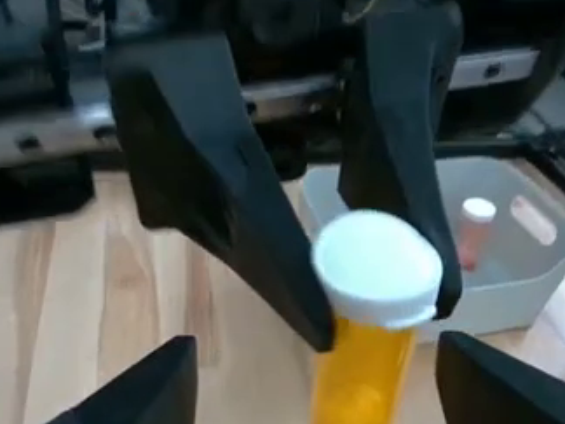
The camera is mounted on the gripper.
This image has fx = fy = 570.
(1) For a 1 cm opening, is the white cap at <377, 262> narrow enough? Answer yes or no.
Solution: no
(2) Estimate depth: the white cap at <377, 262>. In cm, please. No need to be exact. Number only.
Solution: 11
